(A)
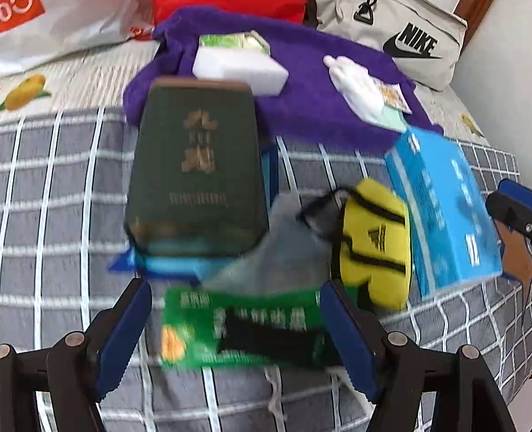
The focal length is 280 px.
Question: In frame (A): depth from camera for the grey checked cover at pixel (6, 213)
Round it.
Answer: About 15 cm

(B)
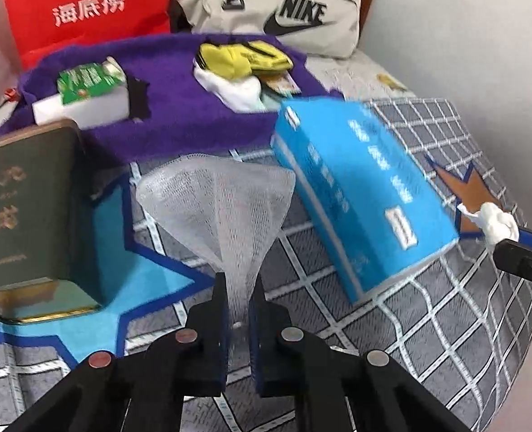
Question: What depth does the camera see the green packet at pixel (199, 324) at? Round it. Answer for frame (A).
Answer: About 16 cm

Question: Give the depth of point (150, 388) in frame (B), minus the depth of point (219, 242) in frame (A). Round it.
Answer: -11 cm

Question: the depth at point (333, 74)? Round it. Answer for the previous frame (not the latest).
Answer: About 31 cm

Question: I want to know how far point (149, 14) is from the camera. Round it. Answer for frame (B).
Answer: About 28 cm

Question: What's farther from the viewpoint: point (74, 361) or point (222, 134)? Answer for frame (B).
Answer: Point (222, 134)

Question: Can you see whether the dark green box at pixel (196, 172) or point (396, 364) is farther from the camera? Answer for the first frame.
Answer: The dark green box at pixel (196, 172)

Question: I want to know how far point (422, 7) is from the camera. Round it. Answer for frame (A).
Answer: About 32 cm

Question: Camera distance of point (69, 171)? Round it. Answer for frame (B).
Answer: About 13 cm

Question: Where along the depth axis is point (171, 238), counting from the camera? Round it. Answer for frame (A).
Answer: About 15 cm

